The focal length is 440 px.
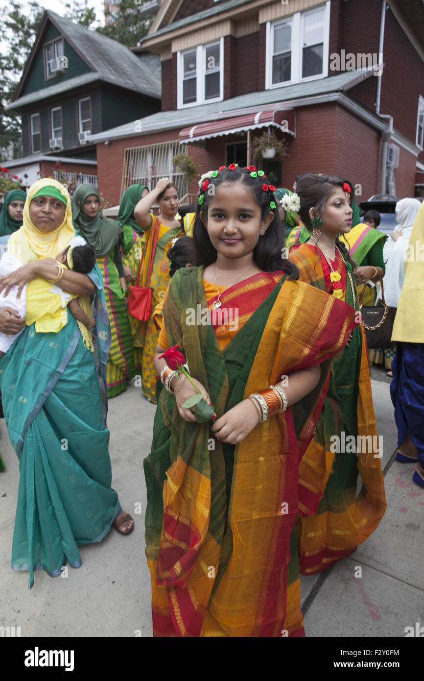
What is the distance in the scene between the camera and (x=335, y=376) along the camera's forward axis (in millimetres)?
2164

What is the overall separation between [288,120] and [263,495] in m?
9.71

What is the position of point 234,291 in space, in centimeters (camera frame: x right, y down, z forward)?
(7, -16, 142)

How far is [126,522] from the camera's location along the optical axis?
8.03ft

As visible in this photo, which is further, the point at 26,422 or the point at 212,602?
the point at 26,422

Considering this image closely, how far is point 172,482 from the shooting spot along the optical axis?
1.48m

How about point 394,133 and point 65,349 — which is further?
point 394,133

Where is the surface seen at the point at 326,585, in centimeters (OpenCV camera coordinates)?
(54, 114, 206)

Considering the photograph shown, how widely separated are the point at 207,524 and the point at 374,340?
90.3 inches

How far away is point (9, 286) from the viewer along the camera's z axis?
2.06m

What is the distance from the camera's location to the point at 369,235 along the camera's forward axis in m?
2.91

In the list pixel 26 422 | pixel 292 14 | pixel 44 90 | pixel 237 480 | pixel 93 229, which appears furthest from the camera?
pixel 44 90

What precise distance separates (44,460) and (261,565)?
3.97ft

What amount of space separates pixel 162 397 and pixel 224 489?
437 millimetres

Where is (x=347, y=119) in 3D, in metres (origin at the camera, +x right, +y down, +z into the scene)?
(2.99, -4.87, 9.70)

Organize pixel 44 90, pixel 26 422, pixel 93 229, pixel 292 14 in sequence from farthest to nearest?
1. pixel 44 90
2. pixel 292 14
3. pixel 93 229
4. pixel 26 422

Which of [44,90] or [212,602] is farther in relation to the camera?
[44,90]

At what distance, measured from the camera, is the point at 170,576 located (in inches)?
58.2

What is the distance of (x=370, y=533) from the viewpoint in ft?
7.00

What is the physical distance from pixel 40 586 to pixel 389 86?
1353cm

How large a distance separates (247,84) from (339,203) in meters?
11.7

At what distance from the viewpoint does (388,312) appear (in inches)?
143

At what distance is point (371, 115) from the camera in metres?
10.5
